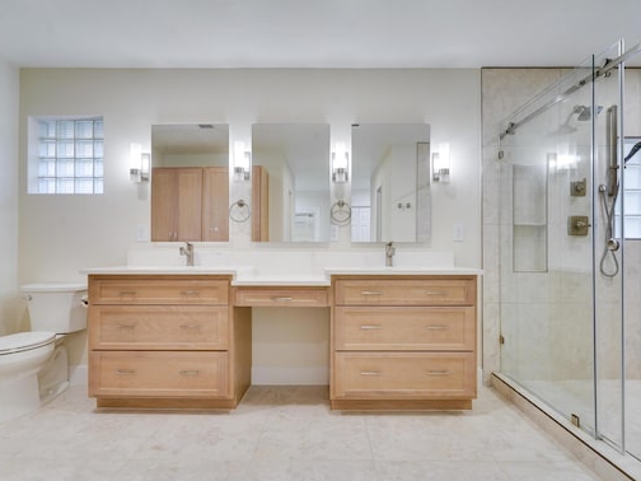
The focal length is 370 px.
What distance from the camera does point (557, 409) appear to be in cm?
195

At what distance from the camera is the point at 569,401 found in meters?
1.91

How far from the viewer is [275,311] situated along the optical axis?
264cm

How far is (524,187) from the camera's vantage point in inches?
93.1

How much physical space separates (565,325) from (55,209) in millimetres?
3411

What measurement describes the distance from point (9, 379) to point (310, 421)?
5.61ft

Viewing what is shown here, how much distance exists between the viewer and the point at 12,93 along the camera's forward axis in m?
2.68

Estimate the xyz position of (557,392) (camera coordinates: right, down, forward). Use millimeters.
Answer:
(1328, 850, 2020)

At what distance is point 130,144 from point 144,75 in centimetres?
50

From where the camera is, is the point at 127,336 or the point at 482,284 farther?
the point at 482,284

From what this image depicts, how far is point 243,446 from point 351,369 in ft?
2.22

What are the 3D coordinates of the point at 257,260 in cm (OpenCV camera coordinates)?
(-45, 14, 265)

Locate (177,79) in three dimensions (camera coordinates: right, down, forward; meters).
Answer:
(-1.02, -1.15, 2.69)

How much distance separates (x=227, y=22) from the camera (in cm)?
214

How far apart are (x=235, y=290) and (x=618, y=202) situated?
1.99 m

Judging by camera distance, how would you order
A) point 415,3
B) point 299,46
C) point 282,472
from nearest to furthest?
point 282,472, point 415,3, point 299,46

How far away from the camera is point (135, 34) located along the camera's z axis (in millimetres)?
2281

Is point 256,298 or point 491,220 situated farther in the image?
point 491,220

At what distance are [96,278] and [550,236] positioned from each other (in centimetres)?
265

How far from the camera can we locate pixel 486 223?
2609 millimetres

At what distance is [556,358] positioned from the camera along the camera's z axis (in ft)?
6.79

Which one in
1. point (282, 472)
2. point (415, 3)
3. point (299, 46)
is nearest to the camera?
point (282, 472)

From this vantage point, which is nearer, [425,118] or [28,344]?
[28,344]
